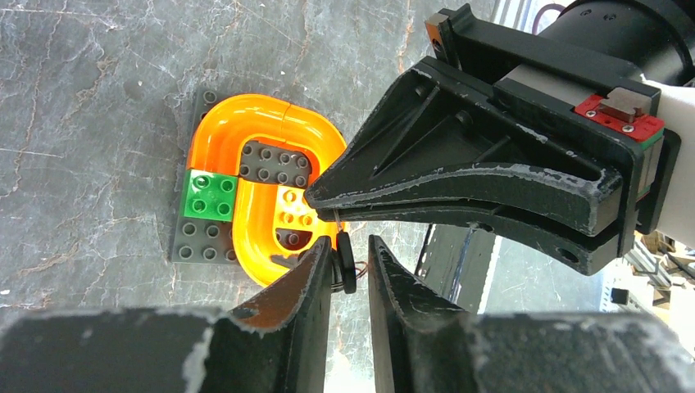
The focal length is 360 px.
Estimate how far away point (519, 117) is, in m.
0.115
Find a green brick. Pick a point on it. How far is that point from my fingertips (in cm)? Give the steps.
Where the fingertips would meet: pixel (348, 242), depth ≈ 14.9 cm
Green brick: pixel (208, 194), depth ≈ 23.5 cm
Forward = object depth - fingertip depth = 23.5 - 14.9 = 8.6 cm
Right of the fingertips ≈ -9.4 cm
Down from the fingertips ≈ -2.1 cm
Distance = √(forward² + right² + down²) = √(8.6² + (-9.4)² + (-2.1)²) = 12.9 cm
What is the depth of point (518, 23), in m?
0.531
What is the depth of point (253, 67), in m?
0.288
